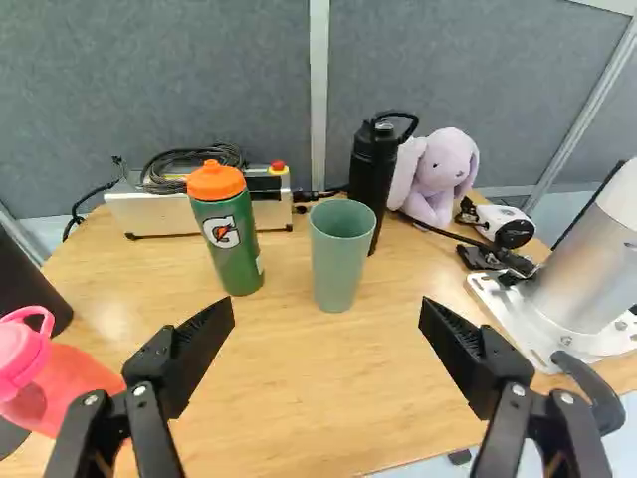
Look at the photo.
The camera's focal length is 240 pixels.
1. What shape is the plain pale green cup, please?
A tapered cylinder, wider at the top
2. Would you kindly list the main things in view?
There are several bottles, a green cup, a purple plush toy, a white control box with cables, a white and black device, a robot base and gripper fingers on a wooden table.
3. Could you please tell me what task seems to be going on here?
Possibly picking up a cup or bottle
4. Which sits further from the lens, the point at [198, 55] or the point at [59, 225]?
the point at [59, 225]
5. Along the viewing direction, how far away is the table at [299, 399] (inches)?
11.6 in
